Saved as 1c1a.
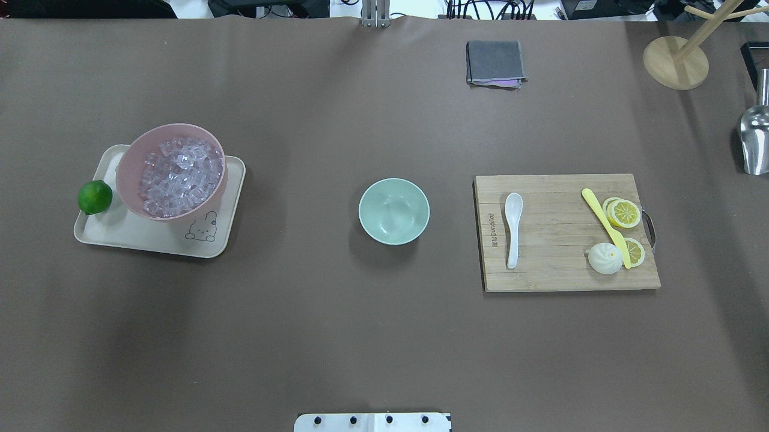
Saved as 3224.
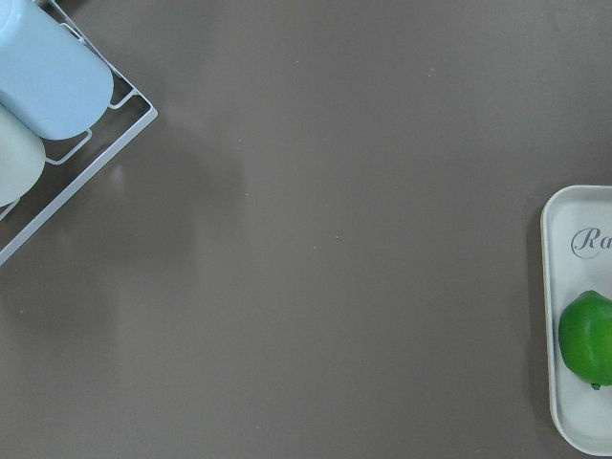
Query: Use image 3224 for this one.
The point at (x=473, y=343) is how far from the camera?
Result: Depth: 37.6 cm.
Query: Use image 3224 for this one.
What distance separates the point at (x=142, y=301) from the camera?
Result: Somewhere near 39.0 cm.
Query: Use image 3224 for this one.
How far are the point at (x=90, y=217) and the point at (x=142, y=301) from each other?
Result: Looks like 9.2 cm.
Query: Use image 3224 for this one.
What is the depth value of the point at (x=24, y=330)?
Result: Approximately 38.8 cm.
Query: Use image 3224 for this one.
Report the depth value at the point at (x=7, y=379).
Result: I'd estimate 38.1 cm.
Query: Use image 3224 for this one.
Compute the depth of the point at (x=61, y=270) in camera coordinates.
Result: Around 39.6 cm.
